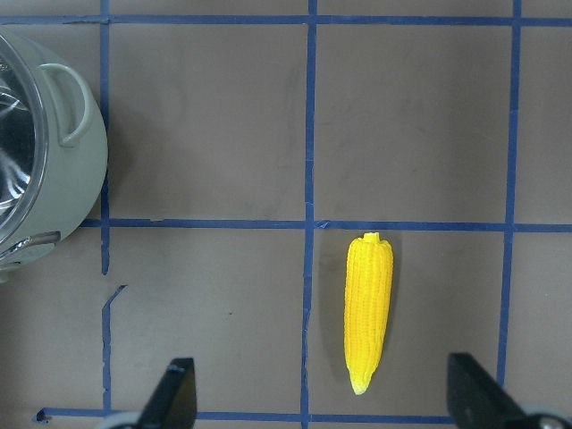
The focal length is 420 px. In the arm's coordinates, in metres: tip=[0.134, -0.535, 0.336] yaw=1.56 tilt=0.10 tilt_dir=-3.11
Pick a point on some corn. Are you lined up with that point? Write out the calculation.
Corn: at (370, 255)
Spot straight below the gripper: (302, 264)
Error right in the picture ≈ 0.074 m
Error up in the picture ≈ 0.014 m
Picture right, in the arm's axes = (cos(yaw), sin(yaw)) = (cos(1.56), sin(1.56)) = (0.011, 1.000)
Picture up, in the arm's axes = (-sin(yaw), cos(yaw)) = (-1.000, 0.011)
Move = error right · picture right + error up · picture up = 0.074 · (0.011, 1.000) + 0.014 · (-1.000, 0.011) = (-0.013, 0.074) m
Goal = tip + move = (0.134, -0.535) + (-0.013, 0.074) = (0.121, -0.461) m
Length of the move = √((-0.013)² + 0.074²) = 0.075 m
Lined up (within 0.02 m)? 0.075 ≥ 0.02, so no
